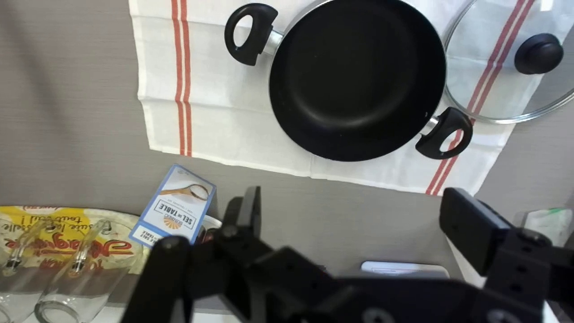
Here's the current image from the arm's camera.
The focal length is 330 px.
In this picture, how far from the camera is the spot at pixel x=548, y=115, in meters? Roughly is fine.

0.57

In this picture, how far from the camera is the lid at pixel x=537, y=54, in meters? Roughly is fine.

0.48

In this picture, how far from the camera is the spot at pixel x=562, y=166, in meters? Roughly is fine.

0.62

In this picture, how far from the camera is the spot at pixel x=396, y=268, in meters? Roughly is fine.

0.78

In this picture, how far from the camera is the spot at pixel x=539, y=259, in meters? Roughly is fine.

0.10

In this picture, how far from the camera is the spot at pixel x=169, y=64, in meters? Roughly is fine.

0.58

